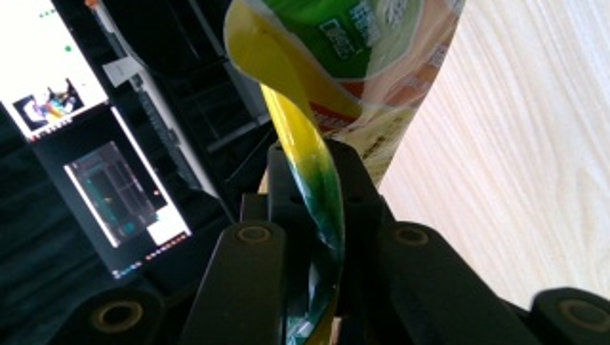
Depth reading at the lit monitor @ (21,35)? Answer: Approximately 162.0 cm.
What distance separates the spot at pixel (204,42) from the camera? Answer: 132.8 cm, roughly.
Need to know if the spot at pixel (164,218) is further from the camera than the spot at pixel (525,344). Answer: Yes.
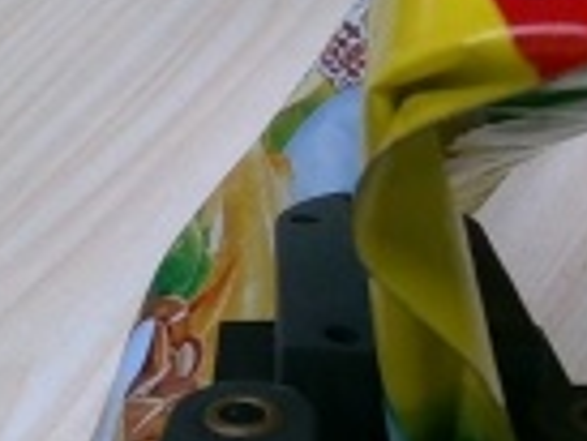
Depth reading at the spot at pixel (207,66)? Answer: Approximately 25.4 cm.
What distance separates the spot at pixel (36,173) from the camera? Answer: 24.2 cm, roughly.
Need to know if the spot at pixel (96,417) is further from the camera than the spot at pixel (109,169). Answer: No.
